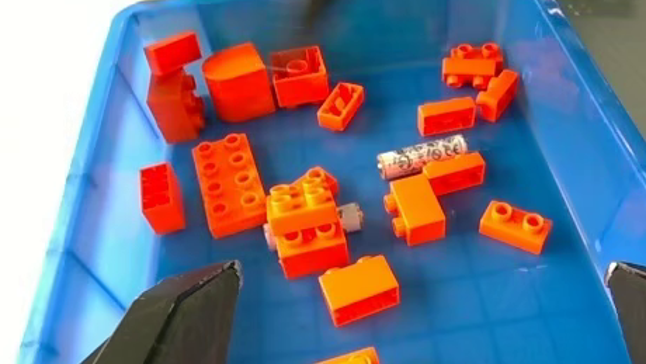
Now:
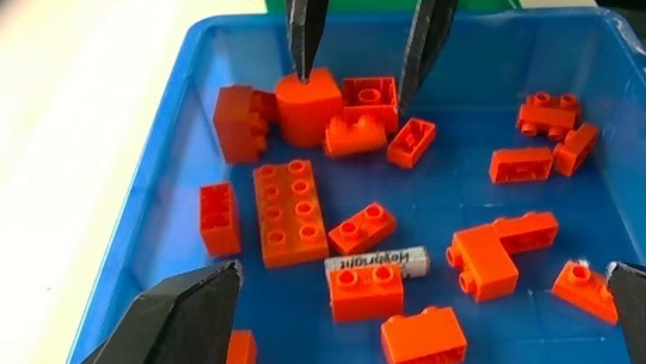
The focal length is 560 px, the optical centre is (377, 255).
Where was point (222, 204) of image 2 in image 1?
[162, 183]
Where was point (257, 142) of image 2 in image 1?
[194, 120]
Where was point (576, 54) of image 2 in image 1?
[492, 3]
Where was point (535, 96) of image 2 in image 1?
[458, 48]
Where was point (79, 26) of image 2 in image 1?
[11, 25]
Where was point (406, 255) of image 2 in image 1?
[340, 212]
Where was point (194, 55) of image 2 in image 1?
[119, 42]
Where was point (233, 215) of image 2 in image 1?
[174, 193]
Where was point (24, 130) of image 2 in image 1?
out of view
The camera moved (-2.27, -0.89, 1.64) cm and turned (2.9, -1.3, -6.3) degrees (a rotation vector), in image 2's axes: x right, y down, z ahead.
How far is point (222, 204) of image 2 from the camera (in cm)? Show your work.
In image 1: (162, 183)
Lens distortion: small
With the camera's turn undone = (162, 183) rotated by (-2.9, 1.3, 6.3) degrees = (185, 190)
Shift in x = 185 - 222 = -37 px
Pixels from centre = 185 - 377 = -192 px
Depth = (focal length × move right - pixels from centre × move ahead) / shift = (560 × (-2.27) - (-192) × 1.64) / (-37) = (-1271.2 - (-314.88)) / (-37) = -956.32 / (-37) = 25.8 cm
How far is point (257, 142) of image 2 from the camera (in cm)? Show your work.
In image 1: (194, 120)
Lens distortion: small
With the camera's turn undone = (194, 120) rotated by (-2.9, 1.3, 6.3) degrees = (224, 132)
Shift in x = 224 - 257 = -33 px
Pixels from centre = 224 - 377 = -153 px
Depth = (focal length × move right - pixels from centre × move ahead) / shift = (560 × (-2.27) - (-153) × 1.64) / (-33) = (-1271.2 - (-250.92)) / (-33) = -1020.28 / (-33) = 30.9 cm
